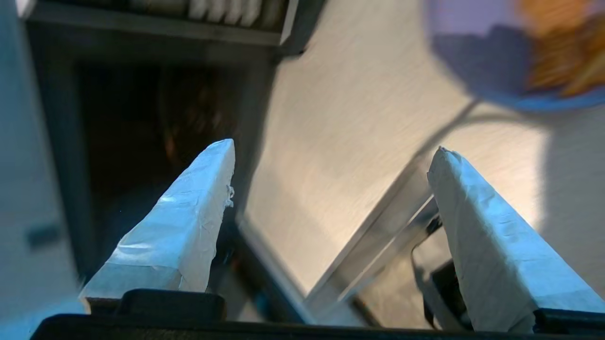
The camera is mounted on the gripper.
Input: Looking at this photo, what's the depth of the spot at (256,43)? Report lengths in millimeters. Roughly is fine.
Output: 347 mm
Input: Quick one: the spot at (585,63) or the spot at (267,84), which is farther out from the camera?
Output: the spot at (267,84)
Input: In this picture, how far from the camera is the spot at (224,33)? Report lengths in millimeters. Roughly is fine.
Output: 314 mm
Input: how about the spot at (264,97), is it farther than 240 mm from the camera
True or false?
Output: true
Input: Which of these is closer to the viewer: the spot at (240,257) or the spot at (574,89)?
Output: the spot at (574,89)
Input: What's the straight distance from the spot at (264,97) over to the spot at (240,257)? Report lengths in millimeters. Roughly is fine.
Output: 315 mm
